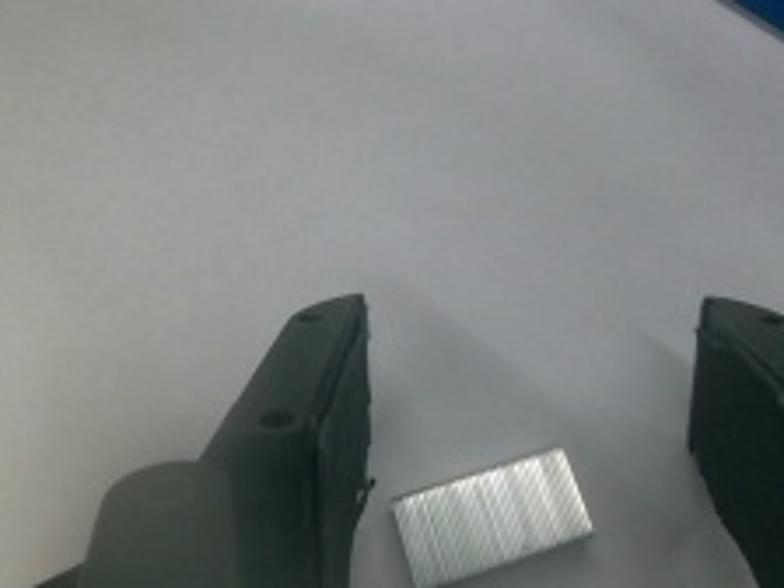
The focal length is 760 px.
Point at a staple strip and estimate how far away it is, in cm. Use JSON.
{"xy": [495, 516], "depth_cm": 10.7}
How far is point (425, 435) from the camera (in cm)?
11.1
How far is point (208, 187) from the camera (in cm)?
12.7
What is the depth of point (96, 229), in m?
0.124
